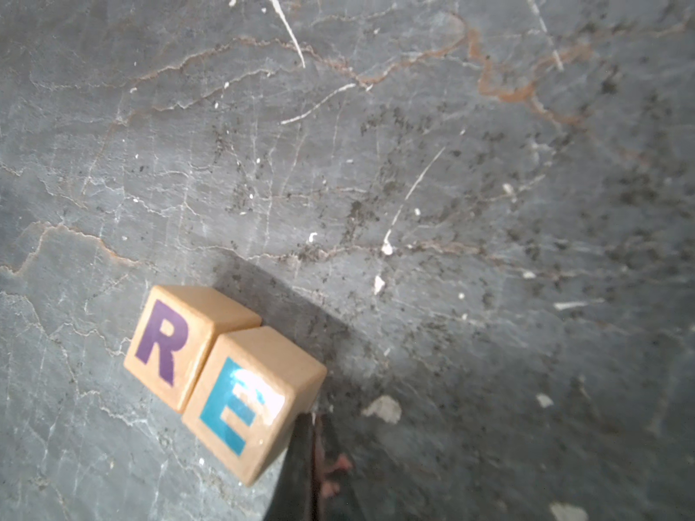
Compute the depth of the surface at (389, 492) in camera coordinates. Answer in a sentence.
Seen from the camera, the surface at (389, 492) lies at a depth of 9.6 centimeters.
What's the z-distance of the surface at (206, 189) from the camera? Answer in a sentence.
In camera coordinates, the surface at (206, 189) has a depth of 12.8 centimeters.
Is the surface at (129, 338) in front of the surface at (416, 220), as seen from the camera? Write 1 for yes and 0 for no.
0
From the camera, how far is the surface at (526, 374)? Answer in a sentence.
The z-distance from the camera to the surface at (526, 374) is 9.1 centimeters.
